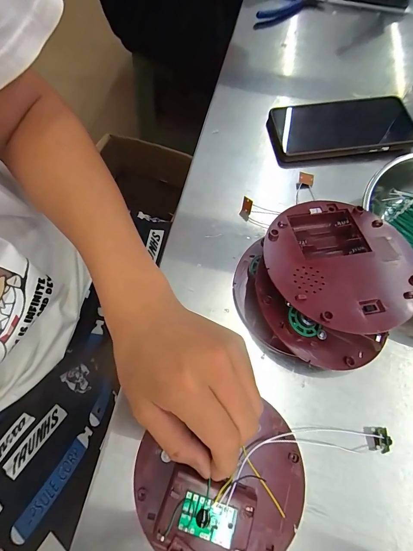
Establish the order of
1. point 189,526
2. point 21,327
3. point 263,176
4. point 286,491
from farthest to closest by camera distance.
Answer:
point 263,176, point 21,327, point 286,491, point 189,526

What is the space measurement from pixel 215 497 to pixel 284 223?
0.683 ft

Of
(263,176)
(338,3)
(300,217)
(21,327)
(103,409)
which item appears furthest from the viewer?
(338,3)

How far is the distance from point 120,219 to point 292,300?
0.521 ft

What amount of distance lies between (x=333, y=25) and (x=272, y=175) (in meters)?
0.368

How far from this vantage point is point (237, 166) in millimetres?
336

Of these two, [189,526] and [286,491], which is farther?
[286,491]

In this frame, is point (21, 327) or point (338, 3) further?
point (338, 3)

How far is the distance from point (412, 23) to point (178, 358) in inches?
23.97

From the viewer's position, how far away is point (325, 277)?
0.226 m

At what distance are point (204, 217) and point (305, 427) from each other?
0.227m

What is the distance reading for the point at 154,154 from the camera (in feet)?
2.859

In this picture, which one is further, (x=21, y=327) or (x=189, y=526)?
(x=21, y=327)

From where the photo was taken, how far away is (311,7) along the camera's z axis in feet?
1.498

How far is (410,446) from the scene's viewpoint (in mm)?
230

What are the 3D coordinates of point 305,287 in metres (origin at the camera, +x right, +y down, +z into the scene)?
(0.073, 0.009, 0.219)

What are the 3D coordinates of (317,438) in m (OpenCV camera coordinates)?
(0.087, 0.128, 0.233)

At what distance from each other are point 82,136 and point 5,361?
24.7 centimetres

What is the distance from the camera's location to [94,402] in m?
0.395

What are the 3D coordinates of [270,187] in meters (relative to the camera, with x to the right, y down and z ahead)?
(0.071, -0.097, 0.326)

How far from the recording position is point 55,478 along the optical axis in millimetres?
311

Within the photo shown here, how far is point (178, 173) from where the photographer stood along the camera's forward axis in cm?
89.2

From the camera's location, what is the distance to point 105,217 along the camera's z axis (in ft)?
0.828
